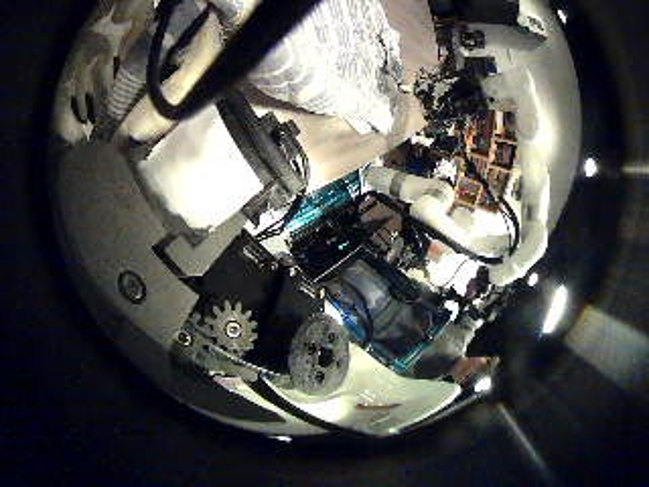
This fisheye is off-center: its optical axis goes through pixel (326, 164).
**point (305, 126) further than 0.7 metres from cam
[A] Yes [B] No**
B

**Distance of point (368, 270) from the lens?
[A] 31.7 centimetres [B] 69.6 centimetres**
B

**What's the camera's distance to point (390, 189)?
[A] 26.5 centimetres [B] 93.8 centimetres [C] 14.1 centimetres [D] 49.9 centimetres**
D

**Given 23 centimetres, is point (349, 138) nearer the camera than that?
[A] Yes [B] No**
B

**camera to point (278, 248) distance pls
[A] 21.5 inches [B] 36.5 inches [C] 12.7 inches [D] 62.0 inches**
C

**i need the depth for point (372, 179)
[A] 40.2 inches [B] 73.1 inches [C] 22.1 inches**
C

